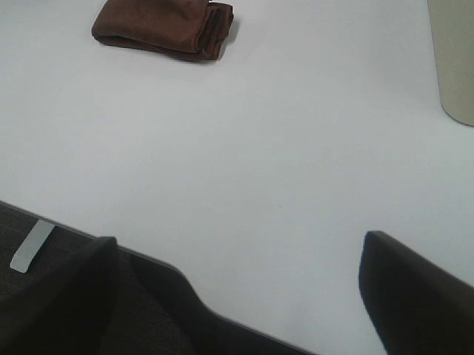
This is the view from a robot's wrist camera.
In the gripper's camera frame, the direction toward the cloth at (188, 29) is up.
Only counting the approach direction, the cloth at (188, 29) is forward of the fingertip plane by 16 inches.
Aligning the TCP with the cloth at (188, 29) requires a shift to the left.
